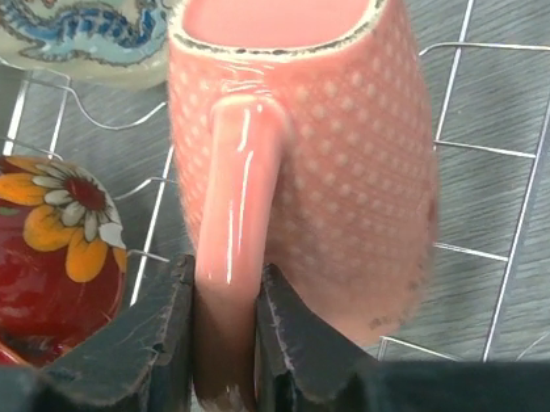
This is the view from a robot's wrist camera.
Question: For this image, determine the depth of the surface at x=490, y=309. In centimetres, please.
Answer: Close to 25.0 cm.

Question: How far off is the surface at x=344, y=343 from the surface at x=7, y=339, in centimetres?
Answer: Best guess: 19.1 cm.

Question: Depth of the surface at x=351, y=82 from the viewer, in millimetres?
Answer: 119 mm, roughly.

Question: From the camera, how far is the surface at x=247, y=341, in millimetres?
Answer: The camera is 120 mm from the surface at x=247, y=341.

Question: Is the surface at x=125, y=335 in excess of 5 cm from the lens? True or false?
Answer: True

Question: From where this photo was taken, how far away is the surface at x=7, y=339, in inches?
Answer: I'd say 9.1 in.

